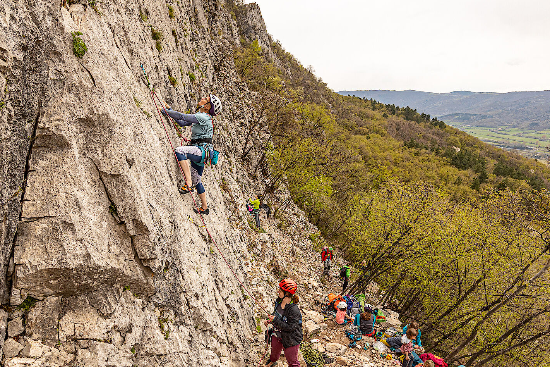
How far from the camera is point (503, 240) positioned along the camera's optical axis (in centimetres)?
1344

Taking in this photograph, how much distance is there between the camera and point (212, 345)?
5.30m

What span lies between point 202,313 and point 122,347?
1786 mm

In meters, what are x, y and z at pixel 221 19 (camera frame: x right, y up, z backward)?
(-5.43, 16.59, -27.34)

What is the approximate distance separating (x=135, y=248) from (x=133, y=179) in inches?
42.6

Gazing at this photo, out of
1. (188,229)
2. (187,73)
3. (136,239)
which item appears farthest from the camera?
(187,73)

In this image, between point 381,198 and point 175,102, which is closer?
point 175,102

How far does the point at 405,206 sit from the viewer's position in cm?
1638

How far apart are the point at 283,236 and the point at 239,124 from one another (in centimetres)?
838

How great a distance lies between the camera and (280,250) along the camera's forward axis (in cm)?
1576

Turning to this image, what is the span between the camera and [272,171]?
875 inches

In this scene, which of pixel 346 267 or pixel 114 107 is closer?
pixel 114 107

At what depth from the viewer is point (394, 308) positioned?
21472 mm

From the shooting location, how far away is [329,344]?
9.99 metres

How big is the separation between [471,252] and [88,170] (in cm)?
1704

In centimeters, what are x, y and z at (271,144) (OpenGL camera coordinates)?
(-29, 304, -2110)

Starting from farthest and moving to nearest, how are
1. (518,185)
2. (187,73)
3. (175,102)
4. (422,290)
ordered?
(518,185)
(422,290)
(187,73)
(175,102)

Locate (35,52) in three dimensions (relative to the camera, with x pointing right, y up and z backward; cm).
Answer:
(-298, 162, -337)

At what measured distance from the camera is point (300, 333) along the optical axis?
5.84m

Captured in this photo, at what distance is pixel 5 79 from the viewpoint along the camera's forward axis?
9.77 feet

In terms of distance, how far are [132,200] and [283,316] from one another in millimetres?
3927

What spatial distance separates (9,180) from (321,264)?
18.9 meters

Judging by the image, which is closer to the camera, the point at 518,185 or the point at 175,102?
the point at 175,102
